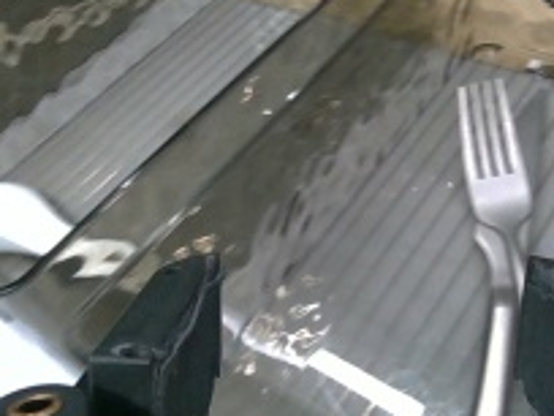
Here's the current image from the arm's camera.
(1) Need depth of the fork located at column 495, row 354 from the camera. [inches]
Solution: Approximately 8.0 inches
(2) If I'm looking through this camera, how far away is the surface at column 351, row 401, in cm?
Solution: Approximately 20.7 centimetres
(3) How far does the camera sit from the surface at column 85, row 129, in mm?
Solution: Approximately 333 millimetres
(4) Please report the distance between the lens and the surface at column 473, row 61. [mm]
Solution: Approximately 310 millimetres
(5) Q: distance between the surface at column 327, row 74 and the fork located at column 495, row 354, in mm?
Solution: Approximately 118 millimetres
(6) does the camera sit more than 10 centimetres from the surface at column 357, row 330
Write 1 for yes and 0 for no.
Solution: 1
